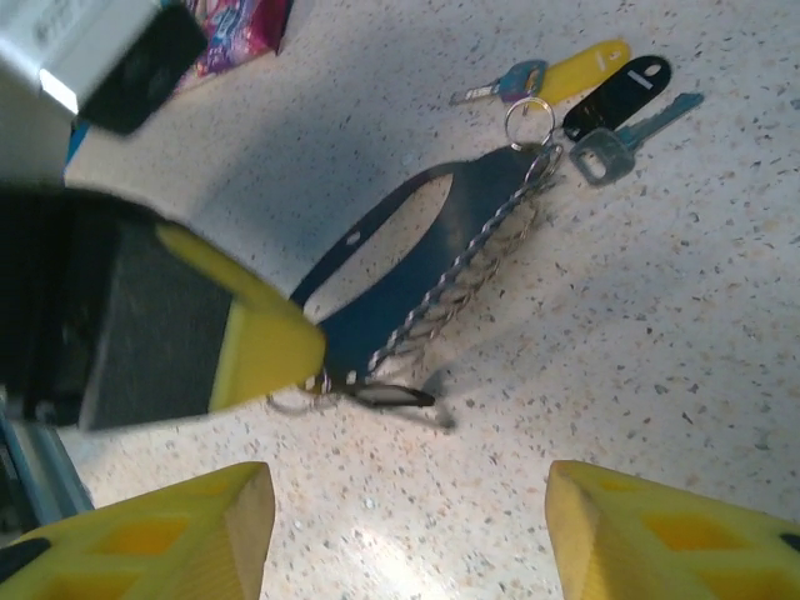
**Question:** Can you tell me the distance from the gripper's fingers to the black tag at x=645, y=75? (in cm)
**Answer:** 20.2

